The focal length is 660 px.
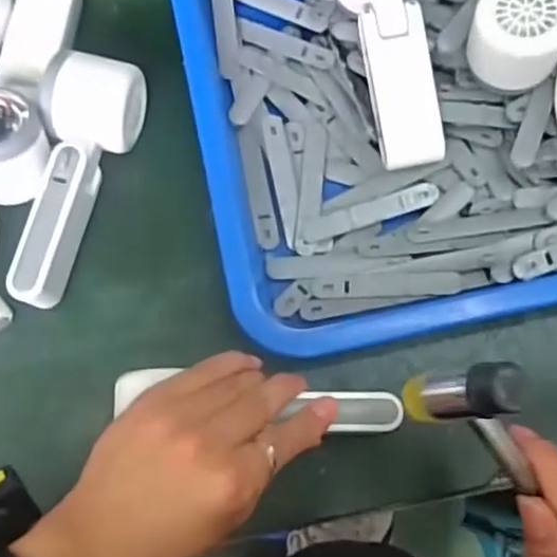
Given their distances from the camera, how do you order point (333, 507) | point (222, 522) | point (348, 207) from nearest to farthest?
point (222, 522) < point (333, 507) < point (348, 207)

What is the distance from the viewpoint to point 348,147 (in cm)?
45.8

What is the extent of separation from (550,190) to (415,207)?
87mm

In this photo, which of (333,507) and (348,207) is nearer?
(333,507)

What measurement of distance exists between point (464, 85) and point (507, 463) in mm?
261

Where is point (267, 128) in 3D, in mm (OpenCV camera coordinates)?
(-7, -104, 459)

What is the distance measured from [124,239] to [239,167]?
9.4cm

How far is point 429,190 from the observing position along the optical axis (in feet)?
1.45

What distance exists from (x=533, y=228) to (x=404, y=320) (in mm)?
102

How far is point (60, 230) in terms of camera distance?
0.41 m

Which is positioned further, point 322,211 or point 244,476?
point 322,211

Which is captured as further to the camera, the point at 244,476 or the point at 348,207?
the point at 348,207

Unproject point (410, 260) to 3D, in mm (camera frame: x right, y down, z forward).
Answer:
(86, -12, 427)

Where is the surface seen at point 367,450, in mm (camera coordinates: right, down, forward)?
(58, 111, 422)

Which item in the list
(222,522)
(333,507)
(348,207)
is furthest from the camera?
(348,207)

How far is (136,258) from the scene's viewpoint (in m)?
0.46

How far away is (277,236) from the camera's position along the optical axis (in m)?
0.44

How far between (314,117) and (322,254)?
3.91 inches

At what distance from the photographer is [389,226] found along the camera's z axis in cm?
44.4

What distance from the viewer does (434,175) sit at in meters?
0.44

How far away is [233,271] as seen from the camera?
40.9cm

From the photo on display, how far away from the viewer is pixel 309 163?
0.46 m

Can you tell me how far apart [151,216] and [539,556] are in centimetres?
31.5
